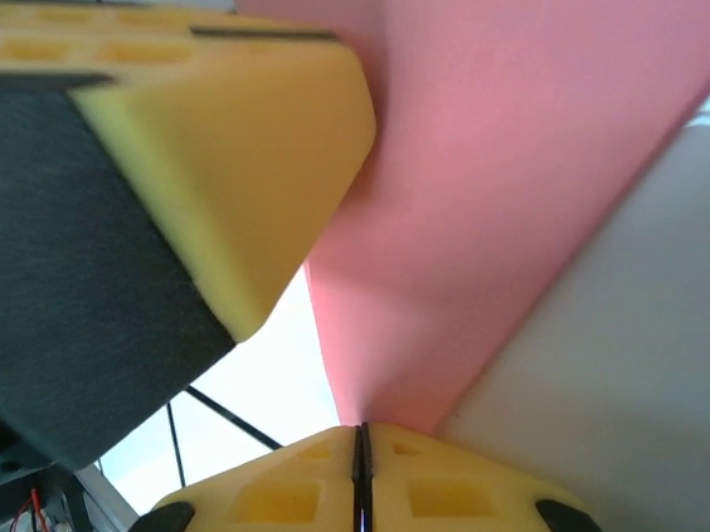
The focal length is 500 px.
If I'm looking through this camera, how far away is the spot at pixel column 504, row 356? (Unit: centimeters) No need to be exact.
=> 8
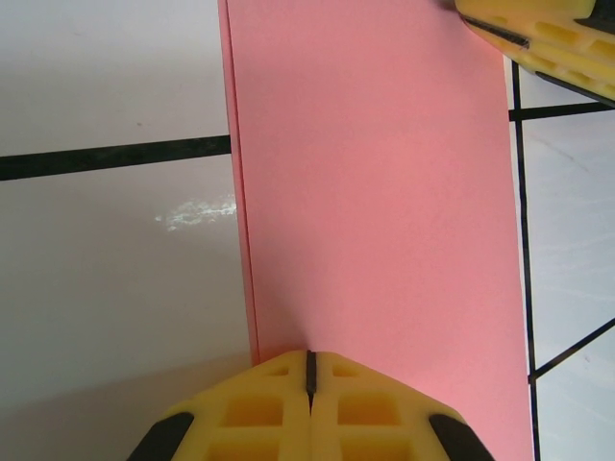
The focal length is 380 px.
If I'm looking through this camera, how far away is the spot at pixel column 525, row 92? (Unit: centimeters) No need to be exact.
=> 13
